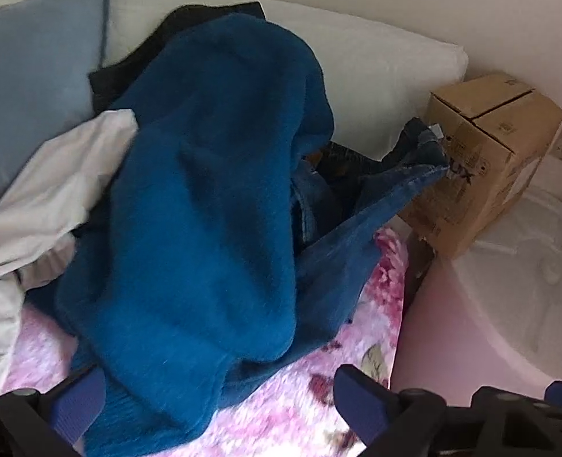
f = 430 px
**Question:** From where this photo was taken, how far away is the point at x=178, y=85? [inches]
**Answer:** 19.9 inches

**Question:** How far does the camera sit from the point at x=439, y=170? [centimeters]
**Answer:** 45.8 centimeters

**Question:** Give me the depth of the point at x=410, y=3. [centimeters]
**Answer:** 68.5 centimeters

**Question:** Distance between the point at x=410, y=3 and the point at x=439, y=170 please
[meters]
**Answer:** 0.419 meters

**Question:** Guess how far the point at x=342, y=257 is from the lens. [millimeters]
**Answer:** 410 millimeters

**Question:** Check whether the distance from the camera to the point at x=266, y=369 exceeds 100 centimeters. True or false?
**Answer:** False

